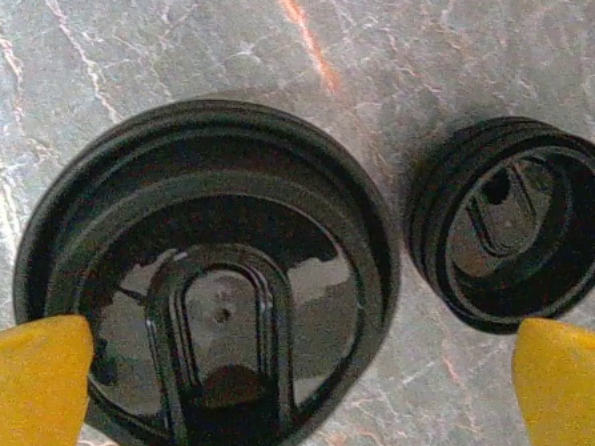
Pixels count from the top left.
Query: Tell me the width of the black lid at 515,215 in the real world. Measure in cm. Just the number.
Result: 8.6
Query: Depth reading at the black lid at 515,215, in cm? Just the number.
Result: 22.6
